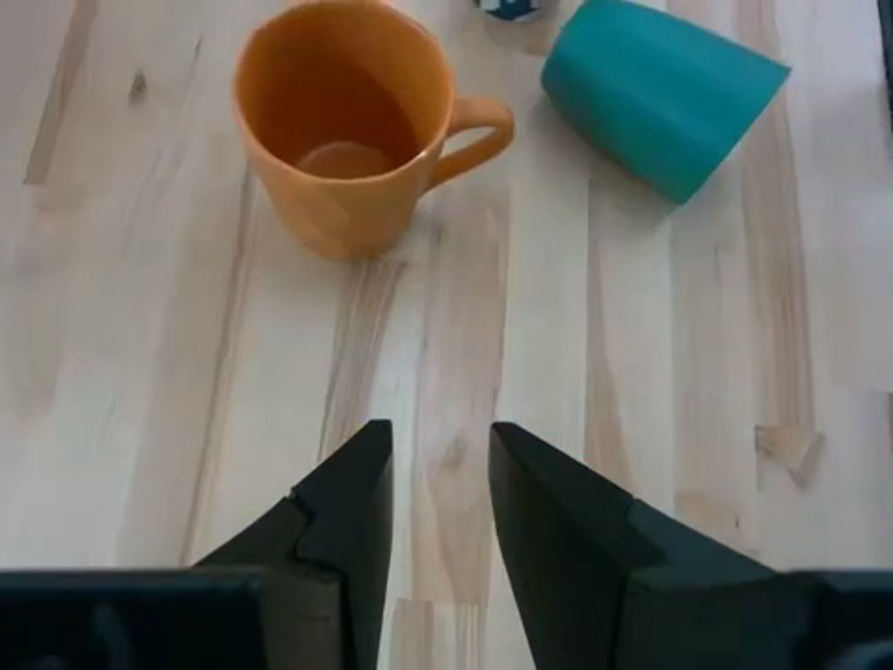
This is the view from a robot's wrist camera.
Turn the picture upside down. Is the orange mug at <352, 112> now to the left or right of the green cup at <653, 84>? Answer: right
In this frame rotated by 180 degrees, is the green cup at <653, 84> to the right or left of the orange mug at <352, 112>? Answer: left
